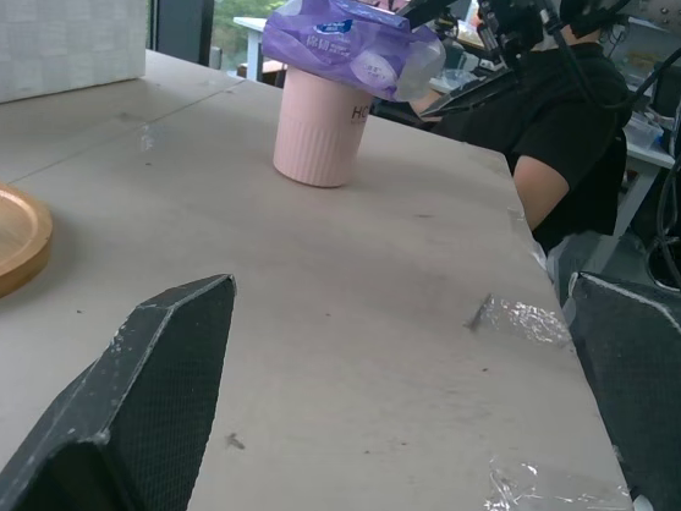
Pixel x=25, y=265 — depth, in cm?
25.1
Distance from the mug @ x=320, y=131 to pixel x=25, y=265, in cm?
24.0
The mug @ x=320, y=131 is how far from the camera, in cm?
40.8
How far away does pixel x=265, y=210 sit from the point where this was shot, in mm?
380
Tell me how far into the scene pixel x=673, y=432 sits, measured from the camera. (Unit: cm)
6.5
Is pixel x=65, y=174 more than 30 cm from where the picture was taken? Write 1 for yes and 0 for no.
1
